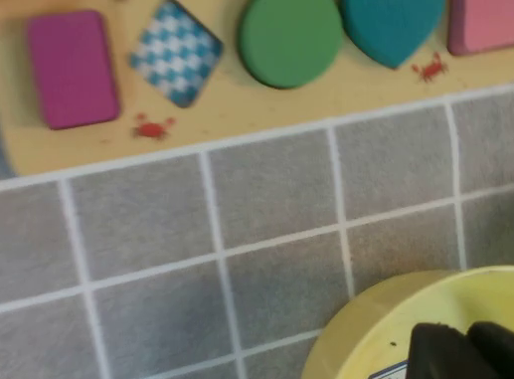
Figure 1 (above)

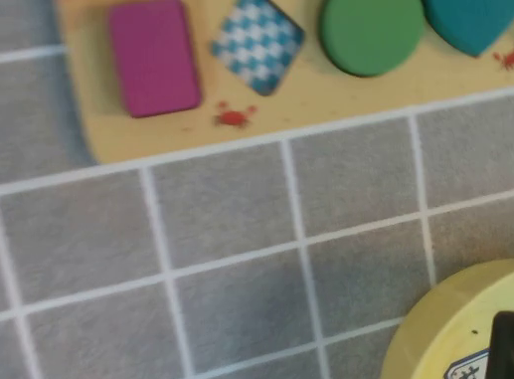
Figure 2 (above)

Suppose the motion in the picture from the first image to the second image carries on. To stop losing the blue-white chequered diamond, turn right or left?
right
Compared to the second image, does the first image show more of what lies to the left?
no
